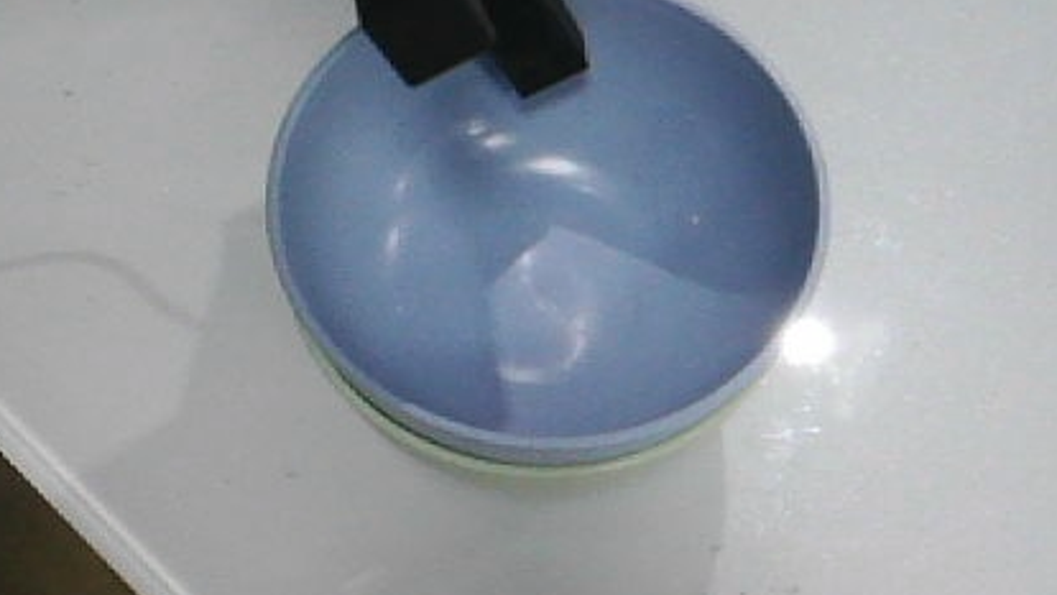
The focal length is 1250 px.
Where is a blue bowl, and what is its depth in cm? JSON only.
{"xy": [550, 277], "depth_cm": 38.2}
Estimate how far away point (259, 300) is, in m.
0.402
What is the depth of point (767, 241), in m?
0.336
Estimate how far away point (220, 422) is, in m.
0.381
